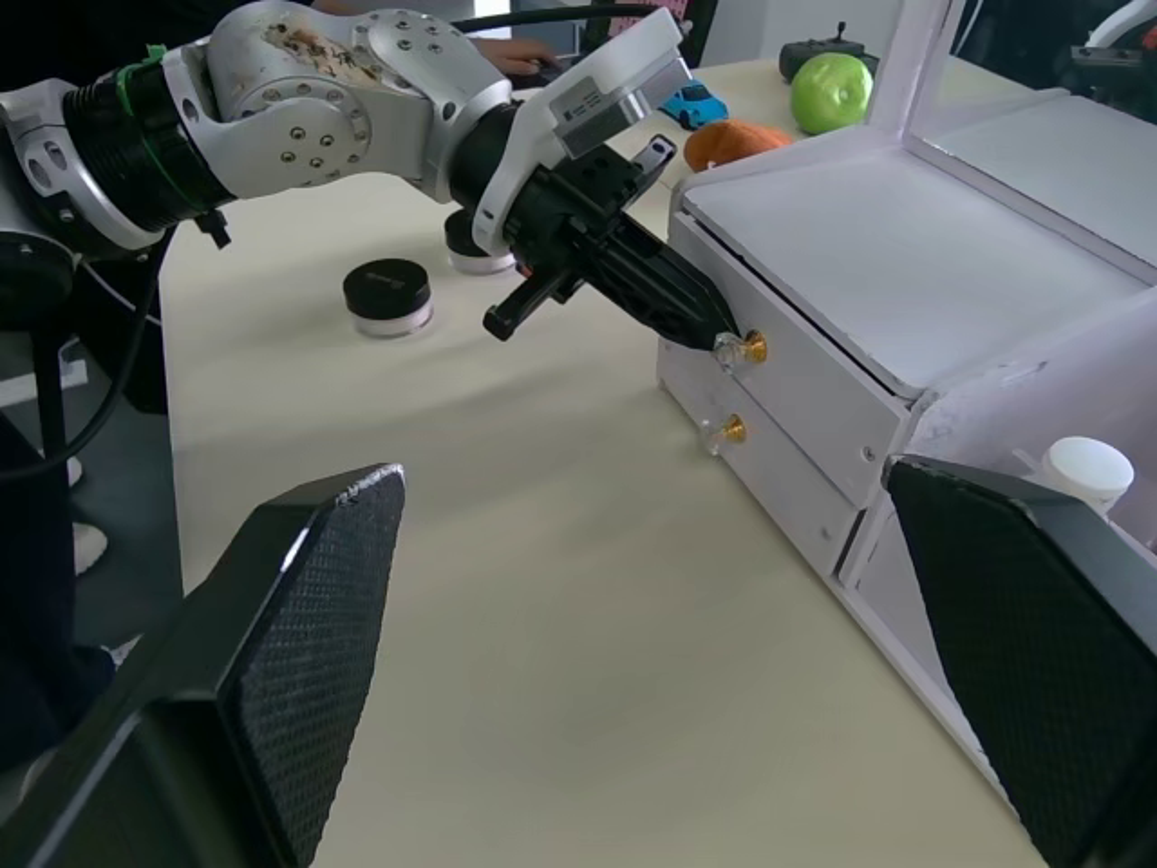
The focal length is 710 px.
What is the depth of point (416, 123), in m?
0.29
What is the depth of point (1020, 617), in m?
0.07
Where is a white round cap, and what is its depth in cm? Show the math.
Location: (1087, 469)
Edge pixels: (1048, 449), (1127, 488)
Size in the image = √((1127 − 1048)² + (488 − 449)²) = 88 px
True size ≈ 2.5 cm
Distance = focal length × true size ÷ size in the image = 710 × 2.5 ÷ 88 = 20.2 cm
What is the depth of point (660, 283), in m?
0.29
